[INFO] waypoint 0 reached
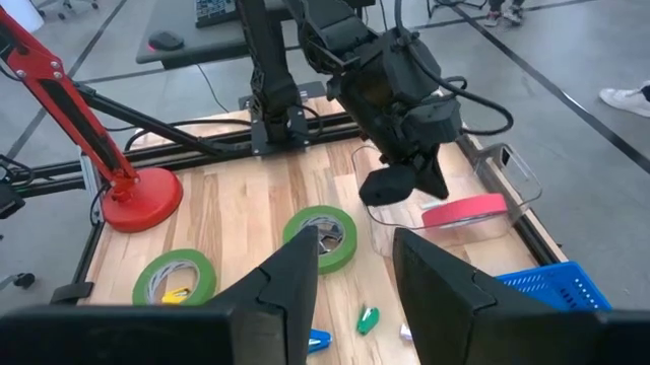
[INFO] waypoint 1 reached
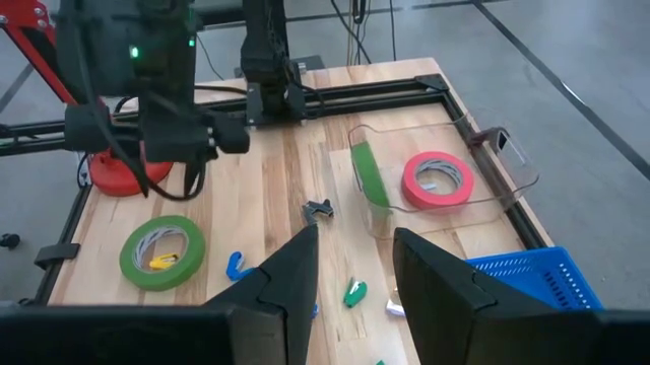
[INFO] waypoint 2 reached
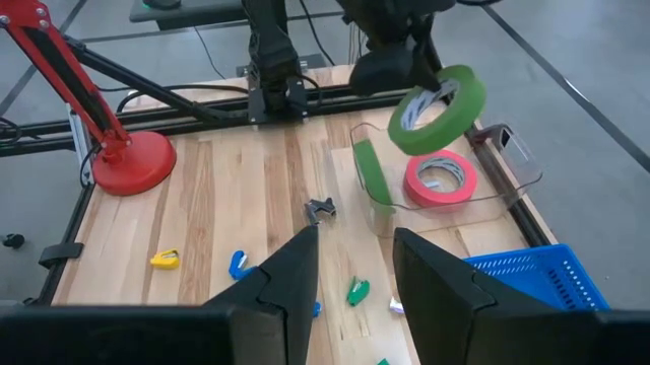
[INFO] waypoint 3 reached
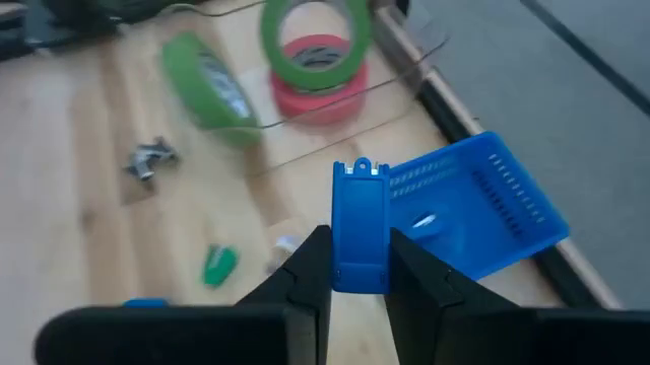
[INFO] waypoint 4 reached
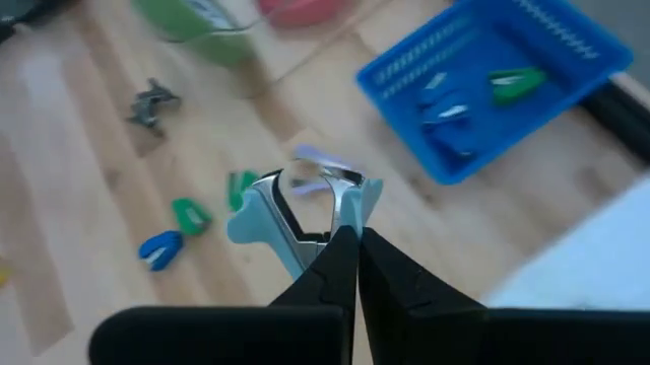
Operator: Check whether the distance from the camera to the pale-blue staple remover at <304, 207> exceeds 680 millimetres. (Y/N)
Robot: N
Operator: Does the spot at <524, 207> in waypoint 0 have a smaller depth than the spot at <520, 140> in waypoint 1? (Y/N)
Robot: Y
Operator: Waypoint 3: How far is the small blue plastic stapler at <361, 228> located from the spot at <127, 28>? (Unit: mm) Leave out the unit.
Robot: 536
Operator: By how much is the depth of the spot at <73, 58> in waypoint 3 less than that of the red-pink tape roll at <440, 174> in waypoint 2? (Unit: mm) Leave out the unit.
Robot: 146
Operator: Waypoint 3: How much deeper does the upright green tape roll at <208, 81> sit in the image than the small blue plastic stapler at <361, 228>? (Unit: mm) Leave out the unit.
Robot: 187
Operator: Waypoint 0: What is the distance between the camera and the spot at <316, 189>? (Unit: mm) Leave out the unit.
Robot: 646
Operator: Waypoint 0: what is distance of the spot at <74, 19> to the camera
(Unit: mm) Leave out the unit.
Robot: 3991
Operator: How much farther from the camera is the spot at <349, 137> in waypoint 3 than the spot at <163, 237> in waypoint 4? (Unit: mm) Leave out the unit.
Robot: 79
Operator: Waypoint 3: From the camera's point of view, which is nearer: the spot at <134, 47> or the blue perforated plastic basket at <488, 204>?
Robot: blue perforated plastic basket at <488, 204>
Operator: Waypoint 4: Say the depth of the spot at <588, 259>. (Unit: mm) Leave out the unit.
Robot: 241
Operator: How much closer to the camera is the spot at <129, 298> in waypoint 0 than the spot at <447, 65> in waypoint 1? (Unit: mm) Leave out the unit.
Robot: 1848
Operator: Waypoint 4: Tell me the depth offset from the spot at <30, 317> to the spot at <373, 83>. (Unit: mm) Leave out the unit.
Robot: -58
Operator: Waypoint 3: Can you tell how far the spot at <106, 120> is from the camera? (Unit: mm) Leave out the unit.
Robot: 403
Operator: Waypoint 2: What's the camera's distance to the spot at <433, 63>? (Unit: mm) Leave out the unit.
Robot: 414
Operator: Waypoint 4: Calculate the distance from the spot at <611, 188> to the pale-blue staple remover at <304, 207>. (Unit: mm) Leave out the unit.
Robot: 245
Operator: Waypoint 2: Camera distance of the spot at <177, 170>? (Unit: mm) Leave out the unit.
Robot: 635
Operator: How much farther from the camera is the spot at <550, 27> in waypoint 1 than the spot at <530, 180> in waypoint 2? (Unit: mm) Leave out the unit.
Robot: 2202
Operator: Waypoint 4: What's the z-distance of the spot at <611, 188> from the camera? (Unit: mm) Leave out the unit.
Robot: 251
